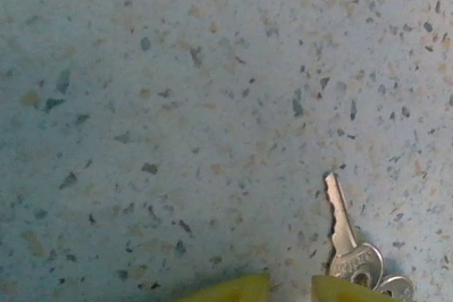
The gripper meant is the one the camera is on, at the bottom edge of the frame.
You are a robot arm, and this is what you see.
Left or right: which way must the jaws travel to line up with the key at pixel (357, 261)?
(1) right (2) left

1

